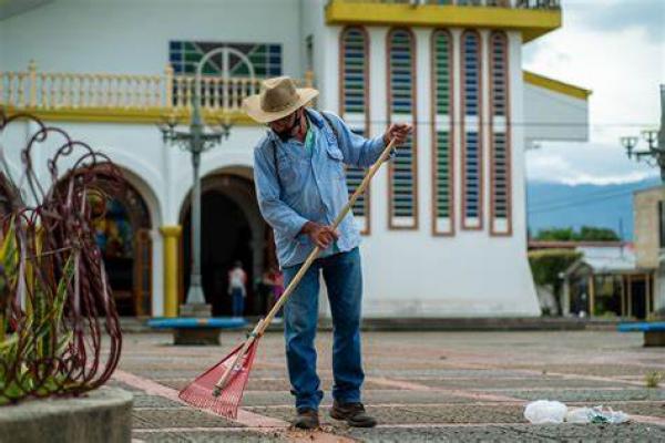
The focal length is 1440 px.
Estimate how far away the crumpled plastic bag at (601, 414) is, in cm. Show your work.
Edge pixels: (566, 416), (629, 416)
Actual span ≈ 29.4 cm
Apparent span = 629 − 566 = 63 px
Depth = focal length × actual span ÷ apparent span = 1440 × 29.4 ÷ 63 = 672.0 cm
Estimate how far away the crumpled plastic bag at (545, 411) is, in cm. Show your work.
Edge pixels: (523, 411), (567, 411)
Actual span ≈ 20.8 cm
Apparent span = 567 − 523 = 44 px
Depth = focal length × actual span ÷ apparent span = 1440 × 20.8 ÷ 44 = 680.7 cm
